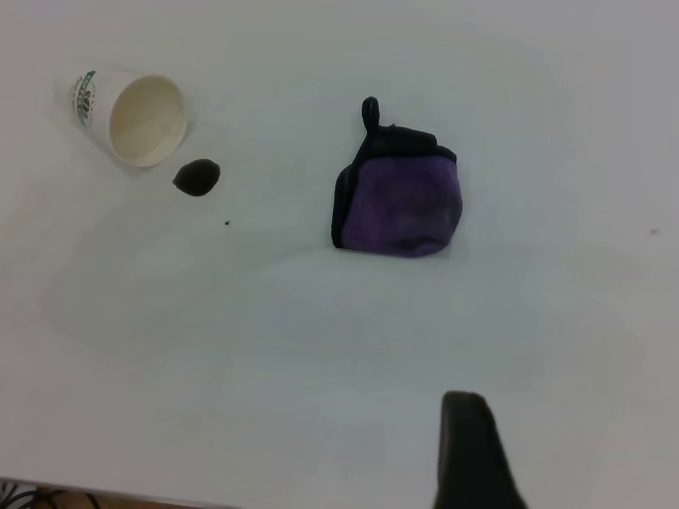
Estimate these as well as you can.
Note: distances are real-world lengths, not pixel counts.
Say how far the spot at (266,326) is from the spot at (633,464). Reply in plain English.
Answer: approx 0.289 m
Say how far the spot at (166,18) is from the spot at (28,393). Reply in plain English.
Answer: approx 0.444 m
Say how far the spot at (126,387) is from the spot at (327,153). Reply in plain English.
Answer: approx 0.278 m
